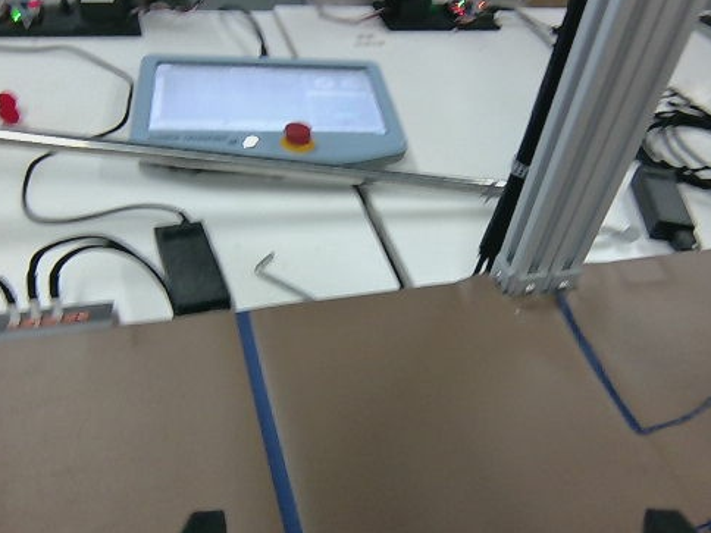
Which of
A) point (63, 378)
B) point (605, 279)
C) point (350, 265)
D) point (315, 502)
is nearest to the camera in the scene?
point (315, 502)

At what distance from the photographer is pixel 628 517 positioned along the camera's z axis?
0.413 metres

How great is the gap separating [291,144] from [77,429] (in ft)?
1.284

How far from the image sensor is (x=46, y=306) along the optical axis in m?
0.556

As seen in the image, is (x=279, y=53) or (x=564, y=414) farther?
(x=279, y=53)

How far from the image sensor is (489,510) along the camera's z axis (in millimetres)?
407

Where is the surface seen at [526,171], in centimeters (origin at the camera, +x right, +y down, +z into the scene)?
(12.3, -6.8, 48.4)

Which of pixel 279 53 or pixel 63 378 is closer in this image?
pixel 63 378

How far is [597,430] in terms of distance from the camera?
0.457 meters

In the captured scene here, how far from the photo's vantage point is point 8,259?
60.4 cm

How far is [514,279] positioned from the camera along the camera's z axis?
1.701ft

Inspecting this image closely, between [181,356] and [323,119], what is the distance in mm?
393

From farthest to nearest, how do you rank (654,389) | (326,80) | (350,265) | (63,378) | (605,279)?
(326,80) → (350,265) → (605,279) → (654,389) → (63,378)

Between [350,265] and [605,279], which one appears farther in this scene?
[350,265]

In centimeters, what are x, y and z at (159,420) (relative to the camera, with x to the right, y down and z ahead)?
(-12.1, 9.6, 42.6)

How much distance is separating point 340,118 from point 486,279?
324mm

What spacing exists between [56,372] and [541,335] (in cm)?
34.0

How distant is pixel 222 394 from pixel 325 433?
0.072m

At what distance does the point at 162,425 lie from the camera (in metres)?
0.424

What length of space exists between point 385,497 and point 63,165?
49.6cm

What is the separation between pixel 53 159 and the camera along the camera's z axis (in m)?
0.711

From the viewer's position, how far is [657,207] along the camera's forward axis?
0.735 meters

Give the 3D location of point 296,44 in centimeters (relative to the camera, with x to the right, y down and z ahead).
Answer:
(-8.4, -31.5, 97.8)
